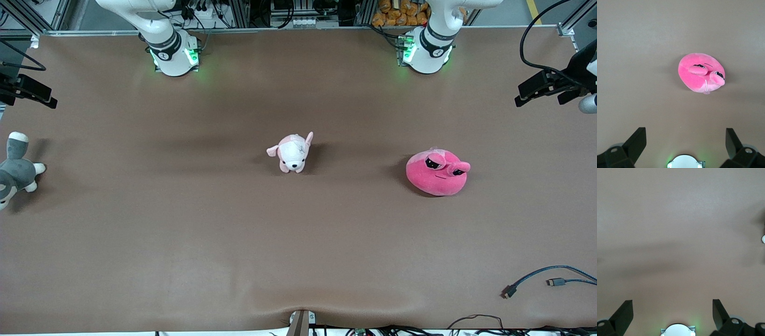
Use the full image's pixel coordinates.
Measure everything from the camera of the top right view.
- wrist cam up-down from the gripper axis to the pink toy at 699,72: up by 81 mm
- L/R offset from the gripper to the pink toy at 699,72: right by 25 mm
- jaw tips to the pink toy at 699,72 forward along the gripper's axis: 262 mm
